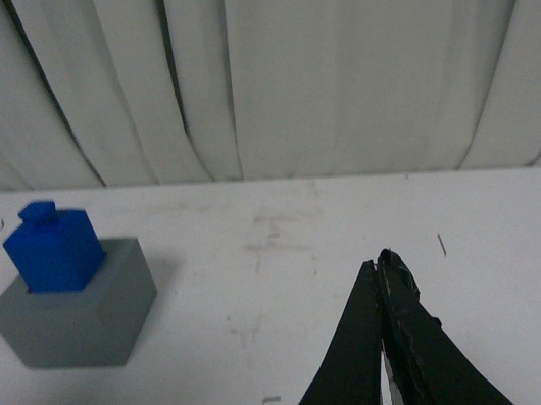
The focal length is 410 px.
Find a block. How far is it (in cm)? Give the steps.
Position in the image: (56, 253)
Endpoints: (29, 204), (80, 289)
Apparent span = sqrt((80 - 29)**2 + (289 - 204)**2) = 99 px
Physical span ~ 8.3 cm
Depth = focal length * physical span / apparent span = 410 * 8.3 / 99 = 34.4 cm
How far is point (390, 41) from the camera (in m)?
0.49
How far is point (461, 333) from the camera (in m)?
0.39
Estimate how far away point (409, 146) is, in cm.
59.3
